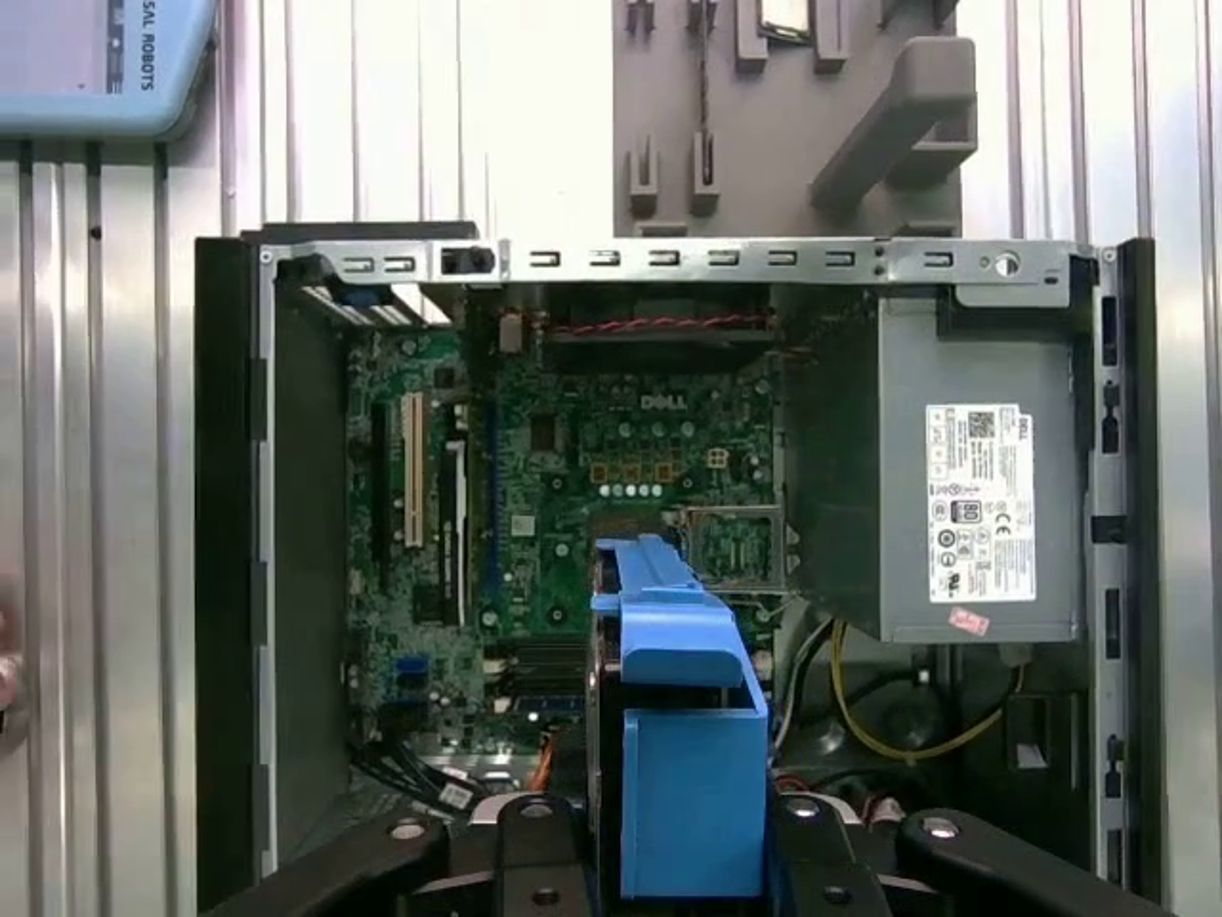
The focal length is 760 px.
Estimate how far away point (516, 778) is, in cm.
41.3
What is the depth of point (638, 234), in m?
0.443
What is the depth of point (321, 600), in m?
0.371
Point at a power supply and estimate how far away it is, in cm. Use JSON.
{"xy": [963, 476], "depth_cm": 29.6}
